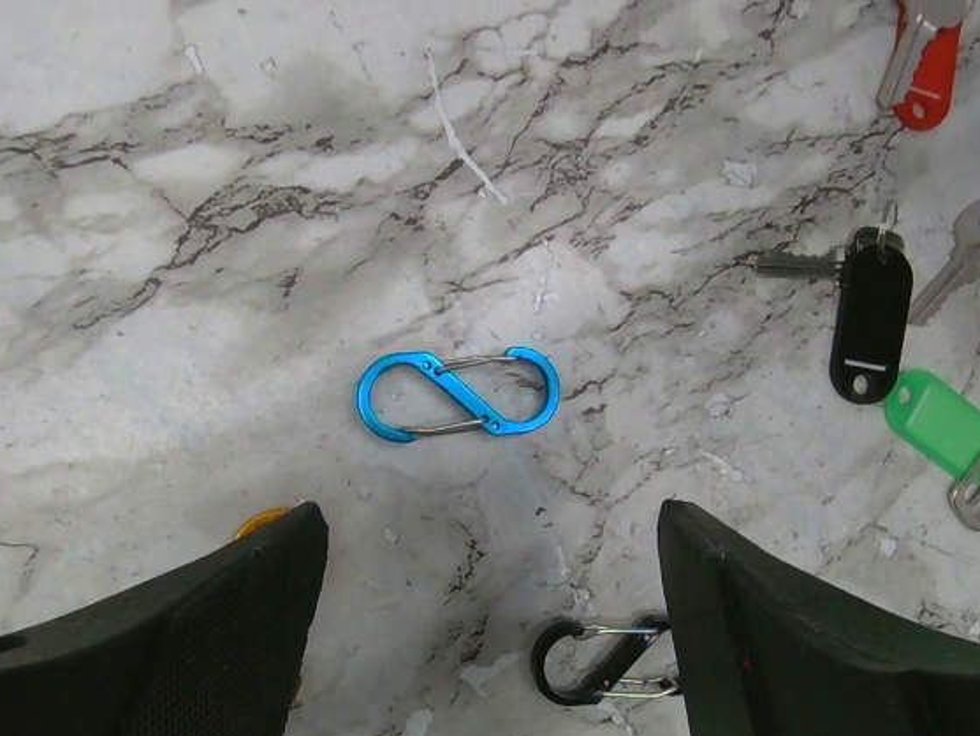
Sweeping right in the camera image, does the gripper travel away from or toward the green key seen at (931,414)?

Toward.

If I put my fingers on the right side of the green key seen at (931,414), from the camera's view, are they between the green key seen at (931,414) and the black clip seen at (599,685)?

No.

